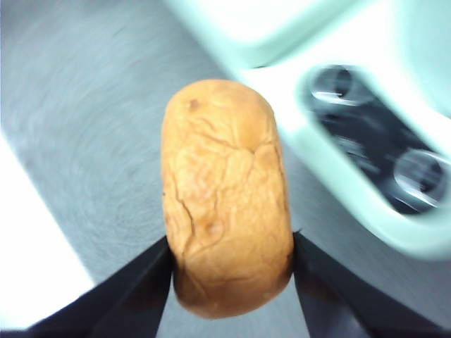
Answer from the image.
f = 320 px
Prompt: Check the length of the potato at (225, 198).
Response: Approximately 0.080 m

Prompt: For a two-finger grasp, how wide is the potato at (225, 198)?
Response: Approximately 0.041 m

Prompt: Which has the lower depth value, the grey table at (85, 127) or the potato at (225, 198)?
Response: The potato

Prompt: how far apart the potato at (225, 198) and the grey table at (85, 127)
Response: Approximately 0.265 m

